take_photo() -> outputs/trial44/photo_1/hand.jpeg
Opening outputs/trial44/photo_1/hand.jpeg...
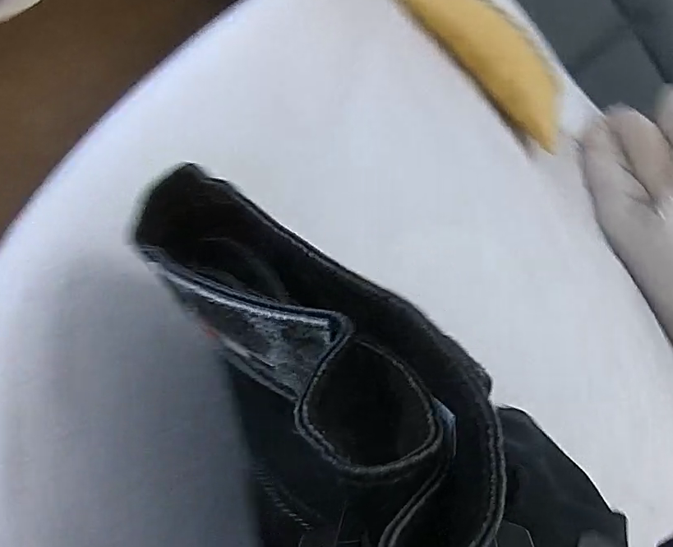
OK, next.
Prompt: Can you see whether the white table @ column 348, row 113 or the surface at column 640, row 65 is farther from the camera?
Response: the surface at column 640, row 65

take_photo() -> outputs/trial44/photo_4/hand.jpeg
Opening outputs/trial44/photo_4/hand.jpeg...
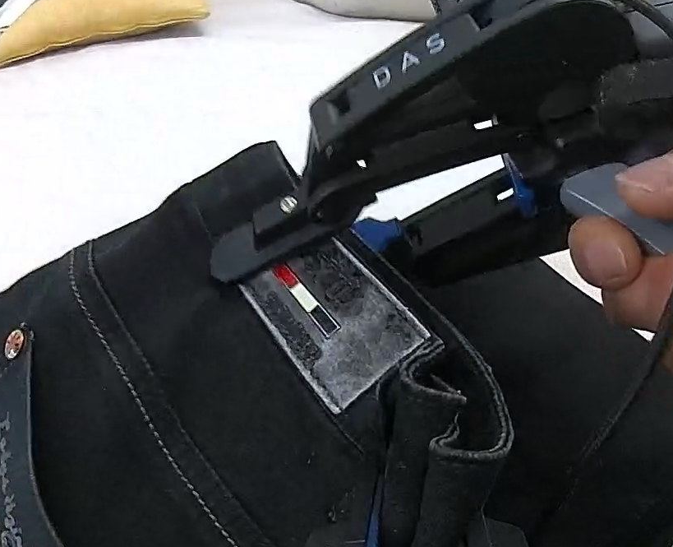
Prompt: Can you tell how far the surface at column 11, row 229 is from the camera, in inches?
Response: 15.2 inches

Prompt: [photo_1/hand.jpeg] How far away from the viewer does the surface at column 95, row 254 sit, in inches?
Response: 9.8 inches

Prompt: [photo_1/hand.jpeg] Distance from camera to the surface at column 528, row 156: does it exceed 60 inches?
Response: no

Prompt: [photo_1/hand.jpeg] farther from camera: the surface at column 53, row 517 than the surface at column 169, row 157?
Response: no

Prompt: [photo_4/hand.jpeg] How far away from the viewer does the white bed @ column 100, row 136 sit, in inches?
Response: 20.5 inches

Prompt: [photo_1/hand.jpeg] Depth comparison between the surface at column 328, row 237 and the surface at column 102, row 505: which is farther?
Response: the surface at column 328, row 237

